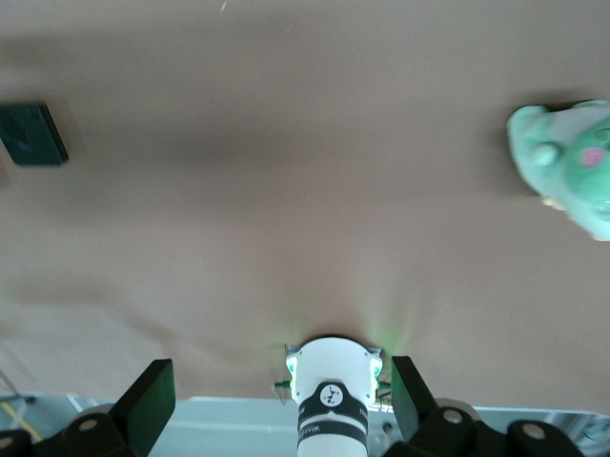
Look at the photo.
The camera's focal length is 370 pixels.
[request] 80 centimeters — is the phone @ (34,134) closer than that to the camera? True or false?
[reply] true
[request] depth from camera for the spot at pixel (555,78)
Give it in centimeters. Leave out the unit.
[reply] 40.8
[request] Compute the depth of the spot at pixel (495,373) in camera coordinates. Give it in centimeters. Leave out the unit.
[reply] 72.4
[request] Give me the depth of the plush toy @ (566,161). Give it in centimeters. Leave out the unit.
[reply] 34.2
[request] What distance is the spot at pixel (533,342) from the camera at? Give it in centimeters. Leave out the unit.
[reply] 66.1
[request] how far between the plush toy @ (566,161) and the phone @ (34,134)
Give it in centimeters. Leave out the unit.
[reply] 62.2
